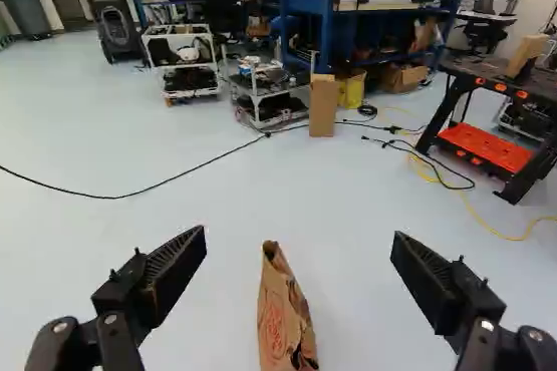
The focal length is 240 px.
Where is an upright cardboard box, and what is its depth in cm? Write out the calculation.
Position in the image: (323, 109)
Edge pixels: (324, 74), (324, 136)
Apparent size = 136 - 74 = 62 px
Real size ~ 45.7 cm
Distance from the camera = focal length * real size / apparent size = 240 * 45.7 / 62 = 176.9 cm
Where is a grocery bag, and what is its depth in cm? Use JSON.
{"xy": [287, 345], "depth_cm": 63.1}
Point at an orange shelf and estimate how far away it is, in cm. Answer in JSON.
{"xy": [485, 146], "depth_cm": 160.6}
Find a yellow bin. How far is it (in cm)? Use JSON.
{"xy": [351, 90], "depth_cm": 224.9}
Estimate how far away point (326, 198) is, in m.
1.42
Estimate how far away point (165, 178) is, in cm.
152.1
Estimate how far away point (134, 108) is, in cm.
226.9
